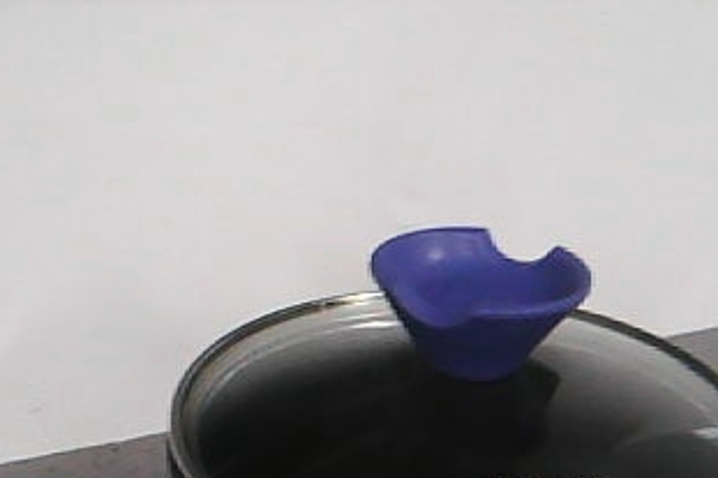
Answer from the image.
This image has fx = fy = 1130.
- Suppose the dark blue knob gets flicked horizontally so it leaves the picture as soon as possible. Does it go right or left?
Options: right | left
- right
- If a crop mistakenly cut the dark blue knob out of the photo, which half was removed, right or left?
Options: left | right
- right
